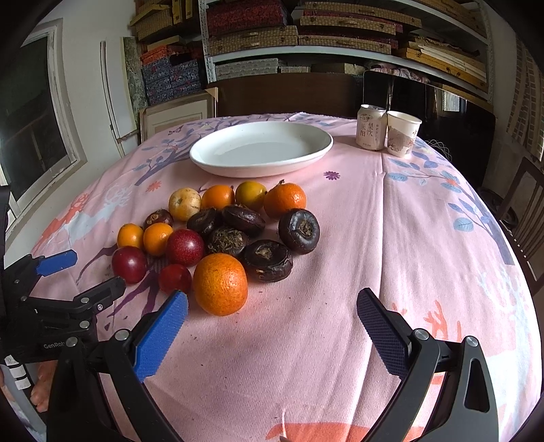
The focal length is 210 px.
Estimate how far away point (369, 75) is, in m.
0.78
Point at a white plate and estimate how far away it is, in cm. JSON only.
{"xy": [262, 169], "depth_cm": 26.5}
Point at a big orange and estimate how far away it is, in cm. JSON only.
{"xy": [220, 284], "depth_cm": 13.3}
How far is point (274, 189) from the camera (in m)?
0.22
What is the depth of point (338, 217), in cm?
23.2
